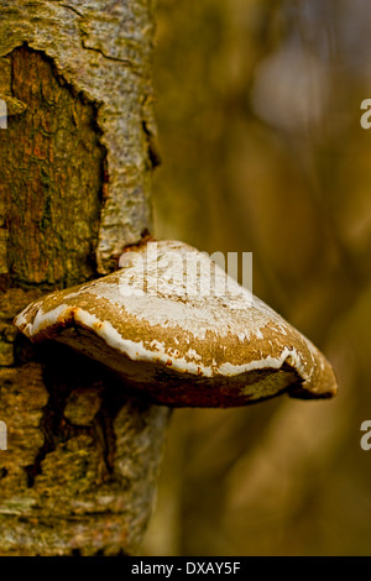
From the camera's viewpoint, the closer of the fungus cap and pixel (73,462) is the fungus cap.
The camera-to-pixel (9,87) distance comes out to 44.4 centimeters.
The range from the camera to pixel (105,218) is 46.5 centimeters.
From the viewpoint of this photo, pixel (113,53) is 47.0 centimeters away.
